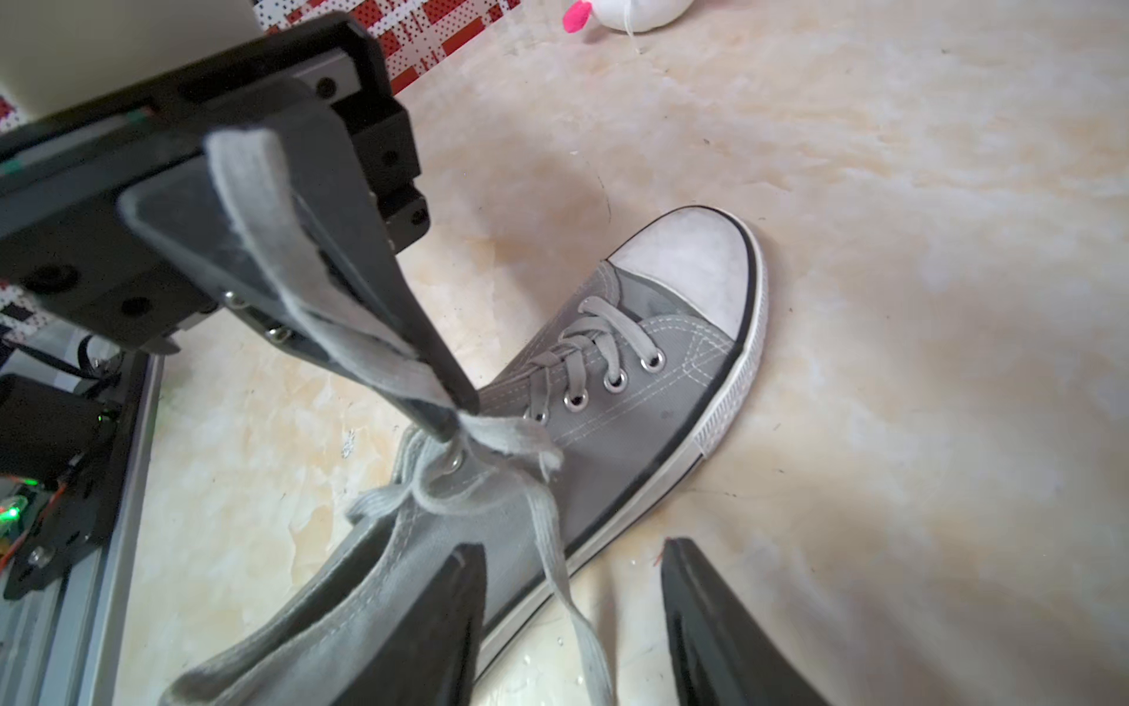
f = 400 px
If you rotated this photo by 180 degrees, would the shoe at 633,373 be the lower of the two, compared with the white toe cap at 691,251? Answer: no
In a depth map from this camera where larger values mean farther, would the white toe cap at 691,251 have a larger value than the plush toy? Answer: no
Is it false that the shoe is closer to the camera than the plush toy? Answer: no
